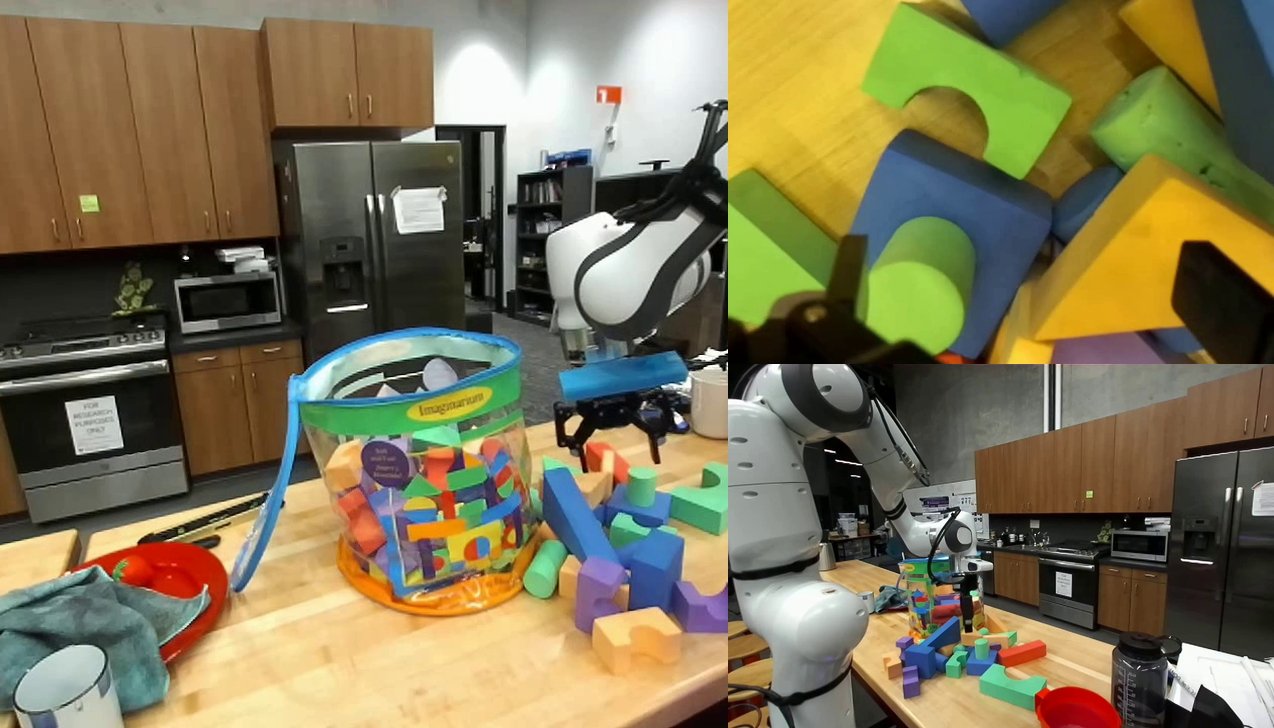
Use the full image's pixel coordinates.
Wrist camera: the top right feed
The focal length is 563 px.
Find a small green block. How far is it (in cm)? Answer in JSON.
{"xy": [981, 74], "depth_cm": 21.0}
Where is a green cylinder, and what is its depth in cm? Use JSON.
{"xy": [920, 303], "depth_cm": 19.4}
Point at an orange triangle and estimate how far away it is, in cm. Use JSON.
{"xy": [1143, 265], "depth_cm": 17.8}
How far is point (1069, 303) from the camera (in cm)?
18.7
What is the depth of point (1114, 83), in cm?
24.0
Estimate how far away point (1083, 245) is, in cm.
19.8
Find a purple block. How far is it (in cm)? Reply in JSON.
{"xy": [1112, 361], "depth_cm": 24.0}
